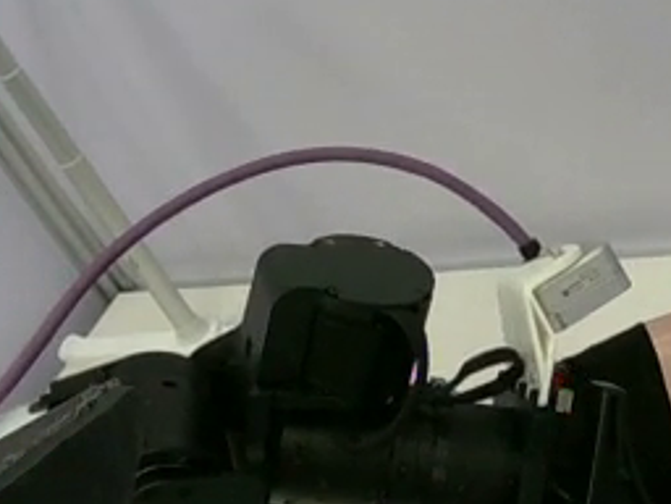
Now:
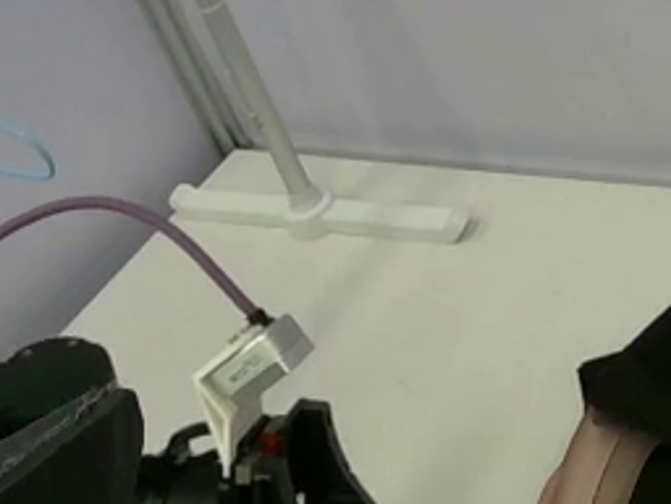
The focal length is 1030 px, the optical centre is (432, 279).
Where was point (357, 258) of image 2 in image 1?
hidden
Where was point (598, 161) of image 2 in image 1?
[466, 252]
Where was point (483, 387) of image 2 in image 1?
hidden
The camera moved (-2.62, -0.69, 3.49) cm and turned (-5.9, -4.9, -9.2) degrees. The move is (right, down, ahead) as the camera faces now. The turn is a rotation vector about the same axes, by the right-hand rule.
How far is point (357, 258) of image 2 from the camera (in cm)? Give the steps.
Same point in image 1: hidden, so can't triangulate
Estimated depth: about 98.4 cm
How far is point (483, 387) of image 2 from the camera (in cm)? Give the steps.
Same point in image 1: hidden, so can't triangulate
Estimated depth: about 81.3 cm
